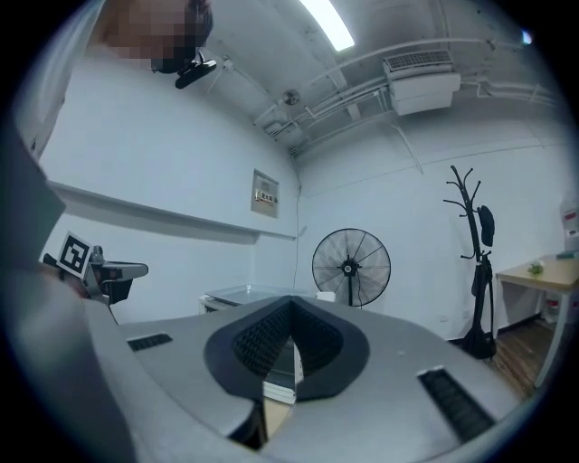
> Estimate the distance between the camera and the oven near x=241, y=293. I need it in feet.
1.6ft
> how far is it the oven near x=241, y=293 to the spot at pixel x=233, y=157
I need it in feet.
4.8ft
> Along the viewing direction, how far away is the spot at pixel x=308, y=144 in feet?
7.2ft
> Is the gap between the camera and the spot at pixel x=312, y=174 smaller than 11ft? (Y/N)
Y
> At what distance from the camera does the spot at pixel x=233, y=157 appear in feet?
4.6ft
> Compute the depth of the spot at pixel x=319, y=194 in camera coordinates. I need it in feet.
6.8ft
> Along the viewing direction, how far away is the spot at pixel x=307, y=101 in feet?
5.0ft
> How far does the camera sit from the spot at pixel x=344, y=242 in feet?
4.4ft
